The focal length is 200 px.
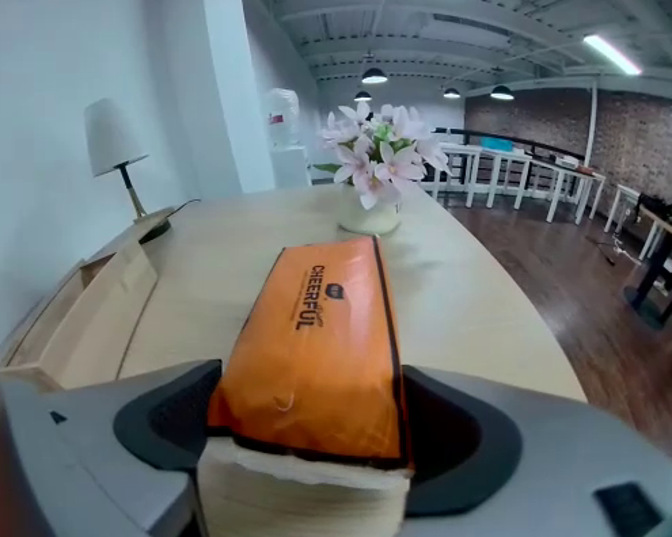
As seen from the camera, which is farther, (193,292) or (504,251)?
(504,251)

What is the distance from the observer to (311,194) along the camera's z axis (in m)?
0.55

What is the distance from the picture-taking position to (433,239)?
302 mm

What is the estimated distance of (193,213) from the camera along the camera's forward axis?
54.8cm

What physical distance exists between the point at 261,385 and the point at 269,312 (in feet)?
0.12

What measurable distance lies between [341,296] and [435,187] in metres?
2.69

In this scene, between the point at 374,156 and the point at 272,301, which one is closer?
the point at 272,301

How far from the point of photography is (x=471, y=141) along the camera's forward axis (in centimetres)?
262.5

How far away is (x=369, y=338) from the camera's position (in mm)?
77

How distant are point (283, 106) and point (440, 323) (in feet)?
5.57

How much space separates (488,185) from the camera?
2516 mm

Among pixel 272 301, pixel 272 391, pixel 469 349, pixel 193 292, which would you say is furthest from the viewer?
pixel 193 292

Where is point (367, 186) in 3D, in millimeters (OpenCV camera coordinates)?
(41, -105, 252)

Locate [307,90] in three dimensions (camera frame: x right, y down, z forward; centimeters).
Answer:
(-50.9, -371.5, 342.2)

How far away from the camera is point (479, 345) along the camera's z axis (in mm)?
156

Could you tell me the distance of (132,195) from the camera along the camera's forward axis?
1.214 feet

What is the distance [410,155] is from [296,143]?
1527 mm

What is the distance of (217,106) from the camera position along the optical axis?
2.319 feet

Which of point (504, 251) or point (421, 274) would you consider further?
point (504, 251)

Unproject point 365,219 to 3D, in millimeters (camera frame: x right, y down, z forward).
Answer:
(46, -76, 310)

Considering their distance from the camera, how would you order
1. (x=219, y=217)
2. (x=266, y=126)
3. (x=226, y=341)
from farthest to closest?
(x=266, y=126) → (x=219, y=217) → (x=226, y=341)

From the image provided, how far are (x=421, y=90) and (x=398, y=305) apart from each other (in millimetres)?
5545

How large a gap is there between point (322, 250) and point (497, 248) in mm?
1959
